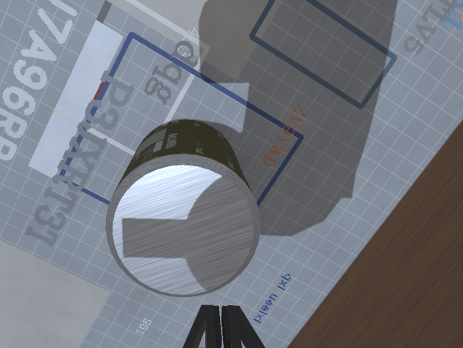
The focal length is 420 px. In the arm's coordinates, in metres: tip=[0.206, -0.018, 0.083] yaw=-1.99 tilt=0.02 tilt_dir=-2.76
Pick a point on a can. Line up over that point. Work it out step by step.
Can: at (183, 212)
Going straight down, the gripper lands at: (210, 231)
Offset right in the picture ≈ -0.013 m
Offset up in the picture ≈ 0.010 m
Picture right, in the arm's axes = (cos(yaw), sin(yaw)) = (cos(-1.99), sin(-1.99)) = (-0.407, -0.913)
Picture up, in the arm's axes = (-sin(yaw), cos(yaw)) = (0.913, -0.407)
Move = offset right × picture right + offset up × picture up = -0.013 × (-0.407, -0.913) + 0.010 × (0.913, -0.407) = (0.014, 0.008) m
Target = tip + move = (0.206, -0.018) + (0.014, 0.008) = (0.220, -0.010) m
Distance to move = √(0.014² + 0.008²) = 0.016 m
Lined up before moving (within 0.02 m)? 0.016 < 0.02, so yes
